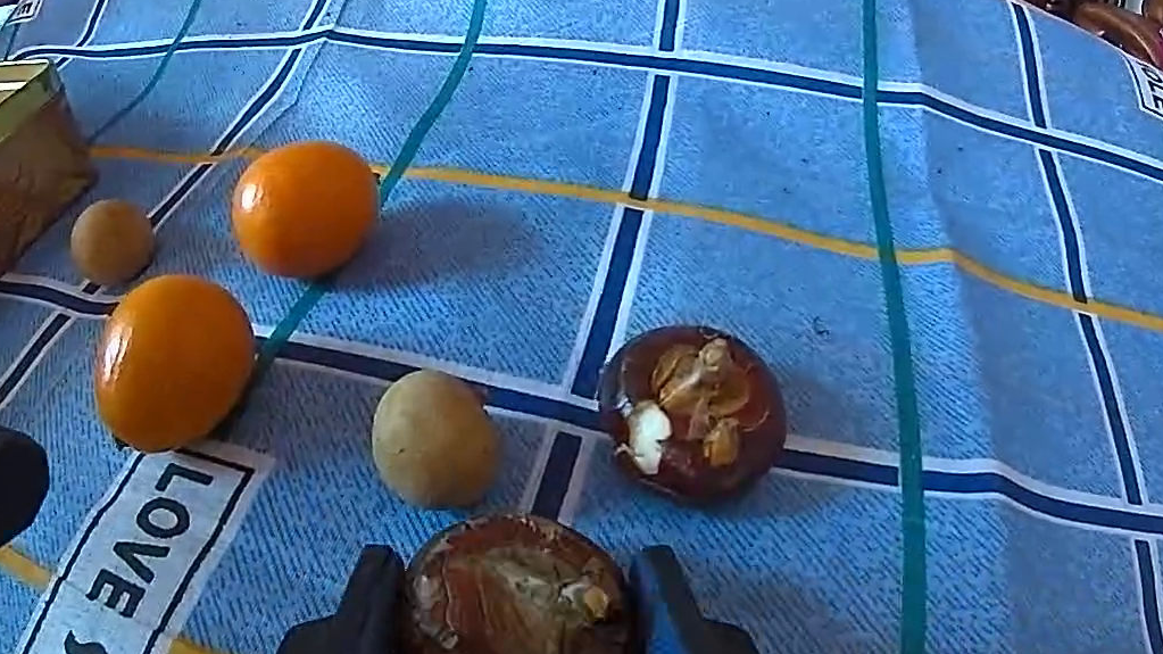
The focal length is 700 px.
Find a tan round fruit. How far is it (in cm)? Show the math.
Location: (431, 425)
Edge pixels: (434, 371), (434, 507)
Size in the image = 507 - 371 = 136 px
Actual size ~ 2.6 cm
Depth = focal length * actual size / size in the image = 700 * 2.6 / 136 = 13.4 cm
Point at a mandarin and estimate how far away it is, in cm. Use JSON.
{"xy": [305, 205], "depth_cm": 16.8}
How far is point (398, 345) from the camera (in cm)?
16.8
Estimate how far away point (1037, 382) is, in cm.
15.2
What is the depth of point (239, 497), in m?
0.141
